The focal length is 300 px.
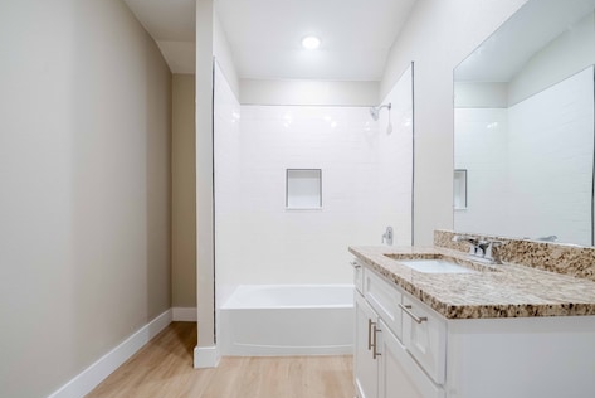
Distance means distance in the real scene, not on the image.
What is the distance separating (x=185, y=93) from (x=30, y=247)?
227 cm

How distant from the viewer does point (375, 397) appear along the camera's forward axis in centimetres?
121

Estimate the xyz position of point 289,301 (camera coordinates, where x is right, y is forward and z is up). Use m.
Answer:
(-0.07, 3.07, -1.08)

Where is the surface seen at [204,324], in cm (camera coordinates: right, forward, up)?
(-68, 218, -93)

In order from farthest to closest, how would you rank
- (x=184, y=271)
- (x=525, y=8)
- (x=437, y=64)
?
(x=184, y=271), (x=437, y=64), (x=525, y=8)

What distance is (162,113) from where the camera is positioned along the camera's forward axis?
3.06 metres

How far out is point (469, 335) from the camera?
2.13ft

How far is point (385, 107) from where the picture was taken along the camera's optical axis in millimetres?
3037

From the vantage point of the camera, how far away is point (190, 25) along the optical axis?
267 cm

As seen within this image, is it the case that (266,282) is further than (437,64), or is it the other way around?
(266,282)

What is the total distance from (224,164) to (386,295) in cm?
191

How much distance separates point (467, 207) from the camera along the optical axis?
1.54 meters

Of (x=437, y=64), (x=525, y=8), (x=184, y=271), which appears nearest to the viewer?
(x=525, y=8)

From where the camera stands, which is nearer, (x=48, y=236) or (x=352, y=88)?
(x=48, y=236)

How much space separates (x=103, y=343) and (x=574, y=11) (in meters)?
2.87

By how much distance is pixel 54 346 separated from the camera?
159 cm

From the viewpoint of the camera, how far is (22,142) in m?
1.48

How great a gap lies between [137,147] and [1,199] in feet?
4.09

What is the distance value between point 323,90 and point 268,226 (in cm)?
162

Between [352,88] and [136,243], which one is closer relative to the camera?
[136,243]

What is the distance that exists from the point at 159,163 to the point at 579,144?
2.98 meters

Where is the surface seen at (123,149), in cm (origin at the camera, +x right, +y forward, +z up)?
(-128, 233, 36)

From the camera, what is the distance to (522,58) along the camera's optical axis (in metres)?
1.22
